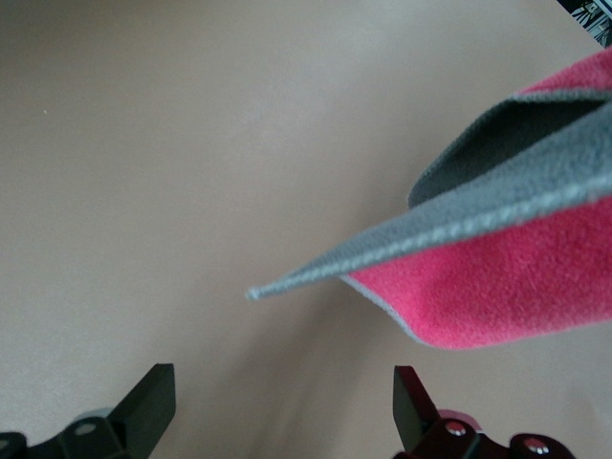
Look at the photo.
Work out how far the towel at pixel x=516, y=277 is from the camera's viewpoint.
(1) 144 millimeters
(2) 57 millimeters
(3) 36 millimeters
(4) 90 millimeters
1
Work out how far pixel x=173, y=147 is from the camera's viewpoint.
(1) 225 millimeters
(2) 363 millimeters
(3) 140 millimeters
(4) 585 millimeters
2
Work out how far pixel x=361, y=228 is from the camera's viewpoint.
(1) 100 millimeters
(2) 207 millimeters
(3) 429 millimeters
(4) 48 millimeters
3
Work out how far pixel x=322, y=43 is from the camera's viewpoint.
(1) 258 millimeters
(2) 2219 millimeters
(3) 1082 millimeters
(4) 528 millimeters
4
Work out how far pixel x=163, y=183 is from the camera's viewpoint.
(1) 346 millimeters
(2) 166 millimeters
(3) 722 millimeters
1
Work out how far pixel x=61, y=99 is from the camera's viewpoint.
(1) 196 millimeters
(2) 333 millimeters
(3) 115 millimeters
2
